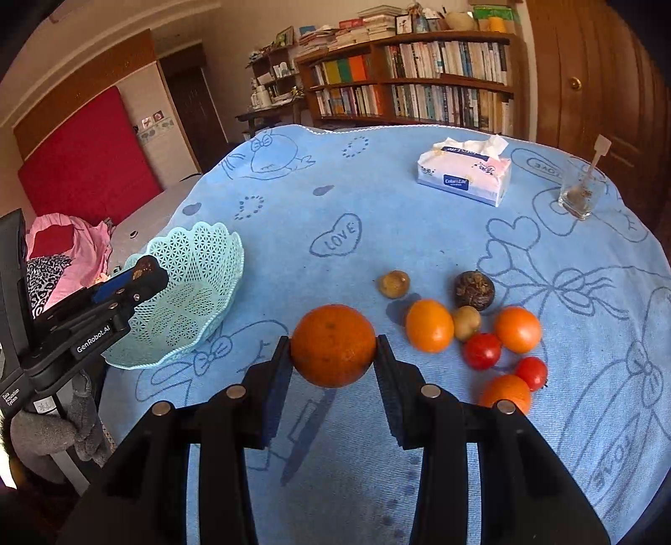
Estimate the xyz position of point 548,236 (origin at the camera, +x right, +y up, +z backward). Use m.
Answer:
(0.263, 0.049, -0.231)

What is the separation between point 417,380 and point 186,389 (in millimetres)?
221

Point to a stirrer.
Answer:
(602, 145)

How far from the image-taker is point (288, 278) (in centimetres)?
28.2

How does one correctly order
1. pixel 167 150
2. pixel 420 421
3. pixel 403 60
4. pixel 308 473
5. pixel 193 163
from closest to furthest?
pixel 420 421, pixel 308 473, pixel 403 60, pixel 167 150, pixel 193 163

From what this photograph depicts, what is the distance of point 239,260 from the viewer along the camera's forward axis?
0.873 feet

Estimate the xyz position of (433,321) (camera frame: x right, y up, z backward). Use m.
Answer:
(0.074, -0.033, -0.177)

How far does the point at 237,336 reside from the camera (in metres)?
0.24

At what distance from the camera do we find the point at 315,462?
0.15 m

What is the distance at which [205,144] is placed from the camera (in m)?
4.42

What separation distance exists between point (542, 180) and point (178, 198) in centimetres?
215.0

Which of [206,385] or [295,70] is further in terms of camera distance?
[295,70]

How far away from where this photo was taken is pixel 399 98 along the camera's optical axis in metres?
1.23

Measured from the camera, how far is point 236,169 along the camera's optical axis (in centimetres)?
45.1

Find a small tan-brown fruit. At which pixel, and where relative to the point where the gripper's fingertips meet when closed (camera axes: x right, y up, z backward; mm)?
(393,284), offset (52, 30, -93)

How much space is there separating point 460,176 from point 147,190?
11.220ft

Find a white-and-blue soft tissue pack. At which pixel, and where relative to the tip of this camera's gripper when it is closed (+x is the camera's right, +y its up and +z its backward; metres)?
(466, 172), offset (0.174, 0.173, -0.158)

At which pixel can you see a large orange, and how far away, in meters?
[334, 346], 0.101 meters

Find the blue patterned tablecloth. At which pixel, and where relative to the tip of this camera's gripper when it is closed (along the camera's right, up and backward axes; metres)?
(420,235), offset (0.099, 0.084, -0.153)

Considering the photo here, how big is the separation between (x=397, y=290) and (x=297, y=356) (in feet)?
0.46

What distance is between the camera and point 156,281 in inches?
6.66

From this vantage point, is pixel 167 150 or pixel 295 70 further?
pixel 167 150
